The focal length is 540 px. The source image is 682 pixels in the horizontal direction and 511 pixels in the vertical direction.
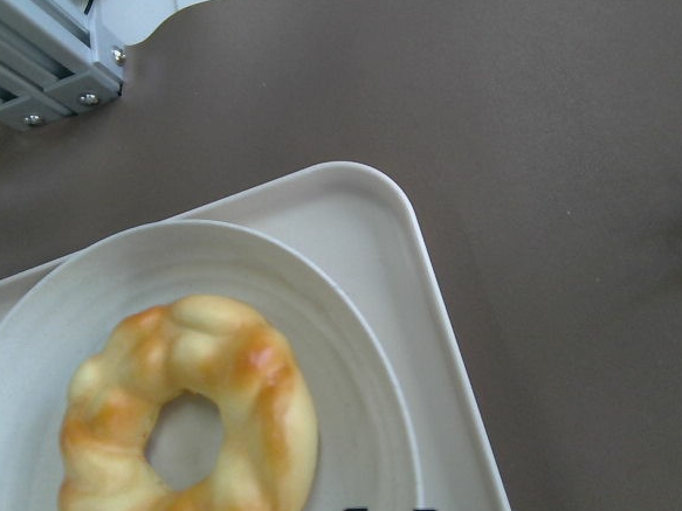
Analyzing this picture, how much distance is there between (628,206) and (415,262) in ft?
0.272

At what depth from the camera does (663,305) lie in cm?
19.4

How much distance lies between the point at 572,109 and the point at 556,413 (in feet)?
0.391

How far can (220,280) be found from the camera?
0.734 feet

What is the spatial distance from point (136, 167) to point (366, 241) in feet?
0.409

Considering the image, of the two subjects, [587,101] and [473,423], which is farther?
[587,101]

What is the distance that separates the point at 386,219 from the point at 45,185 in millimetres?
181

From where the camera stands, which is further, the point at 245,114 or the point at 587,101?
the point at 245,114

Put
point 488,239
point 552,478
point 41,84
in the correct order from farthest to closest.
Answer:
point 41,84 > point 488,239 > point 552,478

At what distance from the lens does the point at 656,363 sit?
0.626 ft

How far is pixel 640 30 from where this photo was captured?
0.710 feet

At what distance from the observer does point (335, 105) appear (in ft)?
0.804

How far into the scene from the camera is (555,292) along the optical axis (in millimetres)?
204

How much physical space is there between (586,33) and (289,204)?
144mm

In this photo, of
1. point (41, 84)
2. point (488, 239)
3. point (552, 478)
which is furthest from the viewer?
point (41, 84)

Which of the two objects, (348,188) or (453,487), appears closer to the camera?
(453,487)

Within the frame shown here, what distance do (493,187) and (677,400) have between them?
3.95 inches

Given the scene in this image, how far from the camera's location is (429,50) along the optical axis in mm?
239

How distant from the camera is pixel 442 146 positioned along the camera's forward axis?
22.8cm

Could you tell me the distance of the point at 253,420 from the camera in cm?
17.8

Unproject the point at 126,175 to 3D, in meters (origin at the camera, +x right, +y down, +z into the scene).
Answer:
(-0.106, -0.039, 0.267)

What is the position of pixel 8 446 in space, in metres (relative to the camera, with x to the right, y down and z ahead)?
(-0.135, 0.078, 0.222)

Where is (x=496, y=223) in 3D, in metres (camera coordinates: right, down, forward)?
(0.062, -0.013, 0.215)
